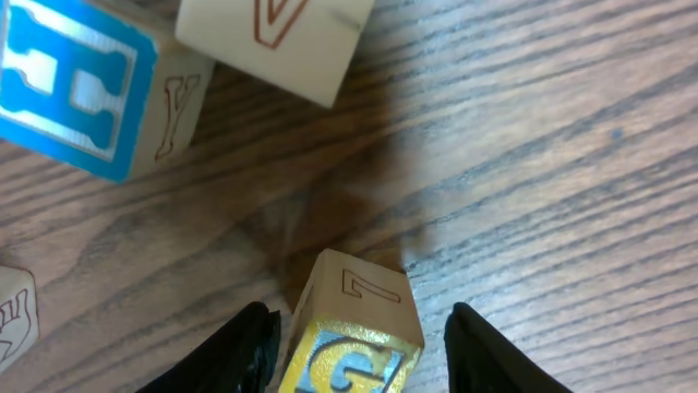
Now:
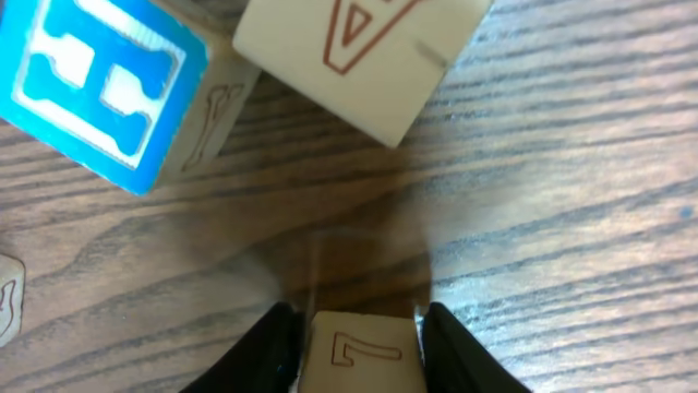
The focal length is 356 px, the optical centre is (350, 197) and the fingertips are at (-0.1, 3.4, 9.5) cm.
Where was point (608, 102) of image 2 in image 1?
[529, 43]
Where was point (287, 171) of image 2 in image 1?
[254, 150]
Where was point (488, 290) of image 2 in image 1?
[455, 233]
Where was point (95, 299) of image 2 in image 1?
[102, 296]
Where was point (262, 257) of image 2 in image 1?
[246, 233]
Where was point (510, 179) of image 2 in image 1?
[456, 127]
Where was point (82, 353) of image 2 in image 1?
[99, 348]
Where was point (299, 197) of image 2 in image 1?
[270, 172]
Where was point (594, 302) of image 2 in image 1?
[552, 229]
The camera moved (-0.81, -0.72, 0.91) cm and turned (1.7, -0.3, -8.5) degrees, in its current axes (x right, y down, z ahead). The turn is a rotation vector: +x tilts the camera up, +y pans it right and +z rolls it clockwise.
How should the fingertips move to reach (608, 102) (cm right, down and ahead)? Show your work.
In image 1: (529, 43)
Lens distortion: small
Without the rotation = (529, 43) rotated by (-1.7, 0.3, 8.5) degrees = (549, 83)
Disparity in x = 549 - 608 = -59 px
Pixels from centre = 549 - 350 = 199 px
Depth = (focal length * move right - pixels from centre * move ahead) / disparity = (356 * (-0.81) - 199 * 0.91) / (-59) = (-288.36 - 181.09) / (-59) = -469.45 / (-59) = 8.0 cm
Right of the camera = (x - centre x) * depth / focal length = (608 - 350) * 8.0 / 356 = 5.8 cm
Down from the camera = (y - centre y) * depth / focal length = (102 - 197) * 8.0 / 356 = -2.1 cm
Offset = (right, down, depth) - fingertips = (5.8, -2.1, 8.0) - (-0.1, 3.4, 9.5) = (5.9, -5.5, -1.5) cm
Is that point where the fingertips would close? no
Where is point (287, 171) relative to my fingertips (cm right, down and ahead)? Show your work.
In image 1: (254, 150)
Lens distortion: small
Without the rotation = (254, 150) rotated by (-1.7, 0.3, 8.5) degrees = (264, 147)
Disparity in y = 147 - 171 = -24 px
Pixels from centre = 147 - 197 = -50 px
Depth = (focal length * move down - pixels from centre * move ahead) / disparity = (356 * (-0.72) - (-50) * 0.91) / (-24) = (-256.32 - (-45.5)) / (-24) = -210.82 / (-24) = 8.8 cm
Right of the camera = (x - centre x) * depth / focal length = (287 - 350) * 8.8 / 356 = -1.6 cm
Down from the camera = (y - centre y) * depth / focal length = (171 - 197) * 8.8 / 356 = -0.6 cm
Offset = (right, down, depth) - fingertips = (-1.6, -0.6, 8.8) - (-0.1, 3.4, 9.5) = (-1.5, -4.0, -0.7) cm
Is that point where the fingertips would close? no
